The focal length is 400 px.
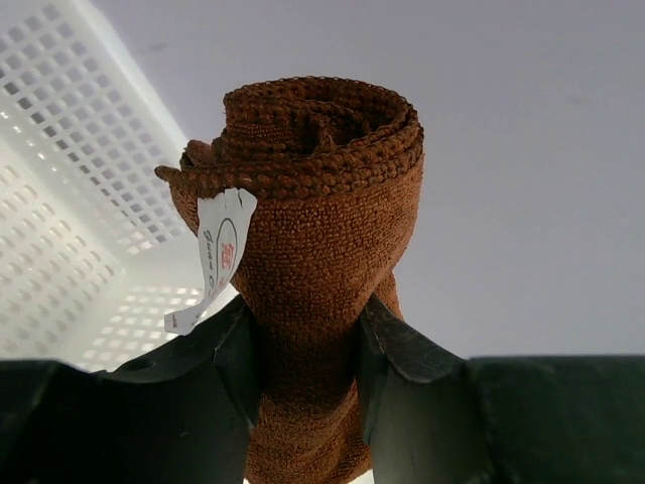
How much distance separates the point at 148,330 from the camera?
28.4 cm

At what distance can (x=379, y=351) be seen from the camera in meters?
0.084

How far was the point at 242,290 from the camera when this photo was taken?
0.103m

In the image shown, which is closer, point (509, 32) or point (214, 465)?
point (214, 465)

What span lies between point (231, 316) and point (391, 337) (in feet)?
0.144

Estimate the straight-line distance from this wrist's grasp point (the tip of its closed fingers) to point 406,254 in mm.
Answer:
180

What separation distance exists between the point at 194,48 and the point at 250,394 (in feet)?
0.714

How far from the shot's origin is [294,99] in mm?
113

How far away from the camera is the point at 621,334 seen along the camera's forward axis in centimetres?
31.9

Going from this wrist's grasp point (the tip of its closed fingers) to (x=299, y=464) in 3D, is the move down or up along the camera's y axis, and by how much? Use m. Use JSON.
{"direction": "down", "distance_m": 0.054}

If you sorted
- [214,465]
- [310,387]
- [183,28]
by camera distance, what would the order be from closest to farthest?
1. [214,465]
2. [310,387]
3. [183,28]

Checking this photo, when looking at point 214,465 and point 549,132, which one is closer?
point 214,465

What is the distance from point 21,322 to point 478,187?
1.033 ft

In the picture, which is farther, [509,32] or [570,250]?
[570,250]

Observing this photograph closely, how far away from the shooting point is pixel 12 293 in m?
0.258

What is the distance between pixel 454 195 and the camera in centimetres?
26.7

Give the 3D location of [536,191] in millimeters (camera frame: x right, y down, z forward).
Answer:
(135, -36, 249)

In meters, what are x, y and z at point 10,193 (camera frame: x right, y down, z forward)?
(-0.217, -0.038, 0.269)

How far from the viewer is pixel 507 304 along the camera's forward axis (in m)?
0.327

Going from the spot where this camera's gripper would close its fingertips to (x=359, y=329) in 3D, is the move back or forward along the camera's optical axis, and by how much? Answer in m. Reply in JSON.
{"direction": "back", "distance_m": 0.037}

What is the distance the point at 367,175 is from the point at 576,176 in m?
0.206

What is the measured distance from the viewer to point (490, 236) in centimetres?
28.3

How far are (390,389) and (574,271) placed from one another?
0.279 m

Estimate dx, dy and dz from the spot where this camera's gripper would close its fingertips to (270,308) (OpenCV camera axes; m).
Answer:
(-0.008, -0.001, -0.048)

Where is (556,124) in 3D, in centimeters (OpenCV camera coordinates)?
(13.0, -6.9, 21.8)

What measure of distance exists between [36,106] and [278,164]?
0.264 m

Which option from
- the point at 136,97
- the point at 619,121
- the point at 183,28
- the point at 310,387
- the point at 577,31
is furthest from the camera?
the point at 136,97
